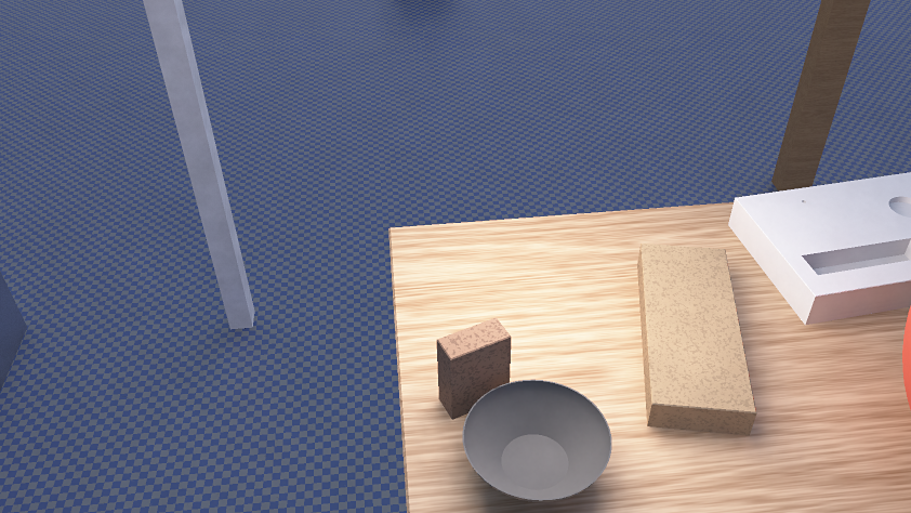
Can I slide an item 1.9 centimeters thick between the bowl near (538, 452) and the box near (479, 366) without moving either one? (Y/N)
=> N.
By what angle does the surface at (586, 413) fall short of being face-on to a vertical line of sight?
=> Roughly 55 degrees.
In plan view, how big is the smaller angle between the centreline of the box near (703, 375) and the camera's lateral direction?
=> Roughly 83 degrees.
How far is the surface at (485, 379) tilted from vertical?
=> Roughly 0 degrees.
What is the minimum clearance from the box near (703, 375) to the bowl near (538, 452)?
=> Roughly 4.0 centimeters.
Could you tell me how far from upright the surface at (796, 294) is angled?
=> Roughly 0 degrees.
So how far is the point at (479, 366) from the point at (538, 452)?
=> Roughly 7.4 centimeters.
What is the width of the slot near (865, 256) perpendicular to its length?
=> Roughly 2.6 centimeters.
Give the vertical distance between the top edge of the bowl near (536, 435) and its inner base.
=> Roughly 2.9 centimeters.
